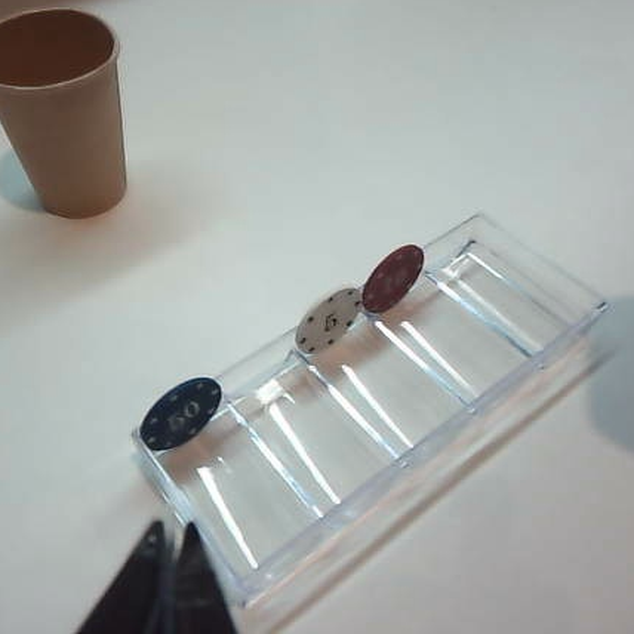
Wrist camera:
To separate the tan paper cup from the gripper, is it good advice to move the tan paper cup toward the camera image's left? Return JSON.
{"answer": "yes"}
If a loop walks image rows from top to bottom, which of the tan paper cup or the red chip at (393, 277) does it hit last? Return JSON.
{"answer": "the red chip"}
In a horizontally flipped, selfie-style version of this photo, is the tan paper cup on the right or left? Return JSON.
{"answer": "right"}
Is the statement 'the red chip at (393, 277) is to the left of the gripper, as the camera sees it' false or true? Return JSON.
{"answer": "false"}
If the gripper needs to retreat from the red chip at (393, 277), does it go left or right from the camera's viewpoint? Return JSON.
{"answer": "left"}
